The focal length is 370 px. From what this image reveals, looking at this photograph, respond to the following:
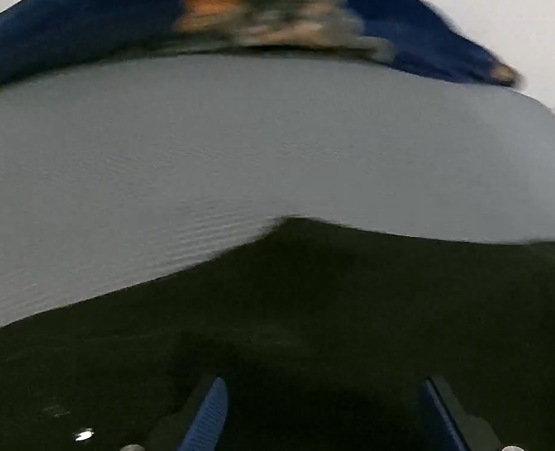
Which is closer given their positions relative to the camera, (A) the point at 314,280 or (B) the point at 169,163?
(A) the point at 314,280

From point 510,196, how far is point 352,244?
0.234 meters

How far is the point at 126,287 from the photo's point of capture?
0.202 m

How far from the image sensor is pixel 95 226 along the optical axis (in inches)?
8.97

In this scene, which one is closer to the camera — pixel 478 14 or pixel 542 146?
pixel 542 146

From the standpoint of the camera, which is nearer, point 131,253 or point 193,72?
point 131,253

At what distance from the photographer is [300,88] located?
395mm

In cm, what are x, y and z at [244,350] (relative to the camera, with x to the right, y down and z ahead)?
(-1.6, 5.9, 16.8)

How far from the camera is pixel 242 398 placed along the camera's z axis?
152mm

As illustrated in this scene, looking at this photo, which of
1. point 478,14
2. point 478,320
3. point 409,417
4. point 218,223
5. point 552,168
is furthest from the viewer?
point 478,14

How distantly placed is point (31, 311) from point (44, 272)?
1.08 inches

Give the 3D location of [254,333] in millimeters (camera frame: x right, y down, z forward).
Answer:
(-12, 54, 179)

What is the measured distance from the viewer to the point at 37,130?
0.950 ft

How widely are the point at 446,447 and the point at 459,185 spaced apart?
12.05 inches

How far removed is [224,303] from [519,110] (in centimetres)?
64.5

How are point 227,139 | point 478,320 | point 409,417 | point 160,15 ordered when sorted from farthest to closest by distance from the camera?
point 160,15 > point 227,139 > point 478,320 > point 409,417

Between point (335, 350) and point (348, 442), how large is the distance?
0.048m

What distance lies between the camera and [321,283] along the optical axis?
20.8 cm

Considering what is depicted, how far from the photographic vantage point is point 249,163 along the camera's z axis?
11.48 inches

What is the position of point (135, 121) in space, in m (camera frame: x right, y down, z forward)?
(-0.130, -0.098, 0.310)

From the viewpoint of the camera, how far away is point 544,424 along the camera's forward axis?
0.495 ft

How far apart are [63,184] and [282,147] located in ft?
0.599

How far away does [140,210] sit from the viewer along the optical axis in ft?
0.794
